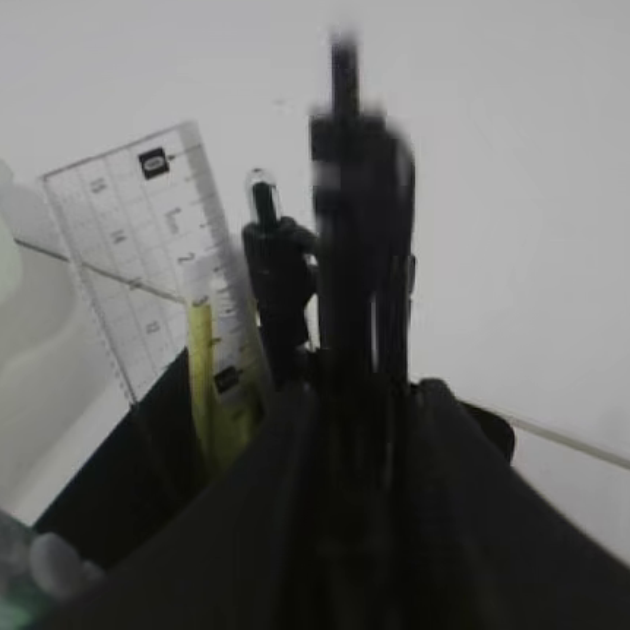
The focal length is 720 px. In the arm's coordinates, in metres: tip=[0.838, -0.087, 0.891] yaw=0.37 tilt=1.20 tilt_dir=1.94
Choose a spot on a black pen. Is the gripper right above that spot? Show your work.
Black pen: pixel (279, 279)
Going straight down, the gripper lands at: (359, 402)
Gap right in the image ≈ -0.016 m
Gap up in the image ≈ 0.030 m
Image right, in the arm's axes = (cos(yaw), sin(yaw)) = (cos(0.37), sin(0.37)) = (0.932, 0.362)
Image up, in the arm's axes = (-sin(yaw), cos(yaw)) = (-0.362, 0.932)
Move = gap right × image right + gap up × image up = -0.016 × (0.932, 0.362) + 0.030 × (-0.362, 0.932) = (-0.026, 0.022) m
New position = tip + move = (0.838, -0.087) + (-0.026, 0.022) = (0.812, -0.065) m
Length of the move = √((-0.026)² + 0.022²) = 0.034 m
Lined up (within 0.02 m)? 0.034 ≥ 0.02, so no
